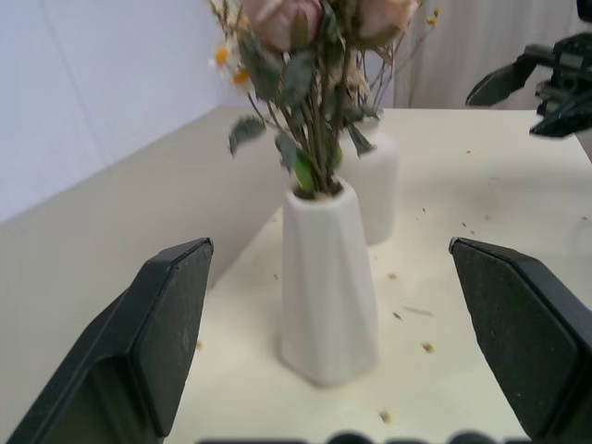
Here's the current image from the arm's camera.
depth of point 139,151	74.7 centimeters
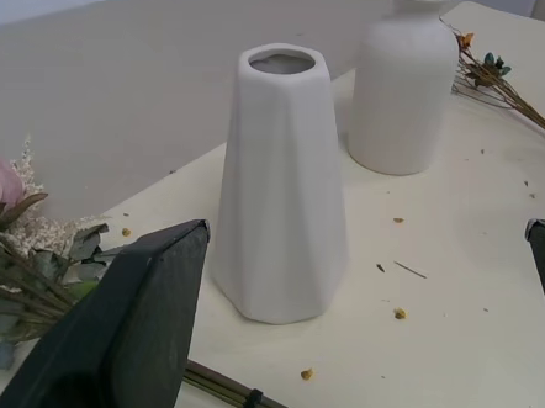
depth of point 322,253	27.1 centimeters
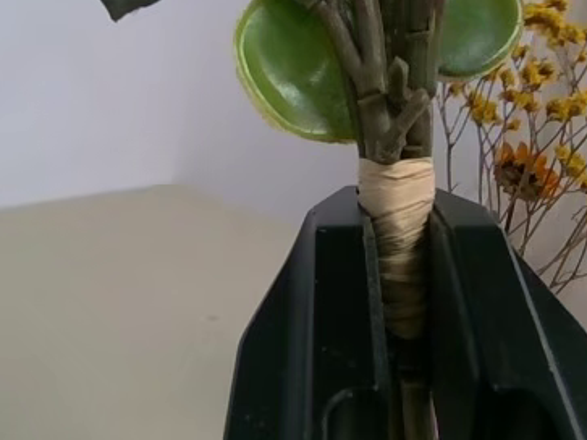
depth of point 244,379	6.5 centimeters
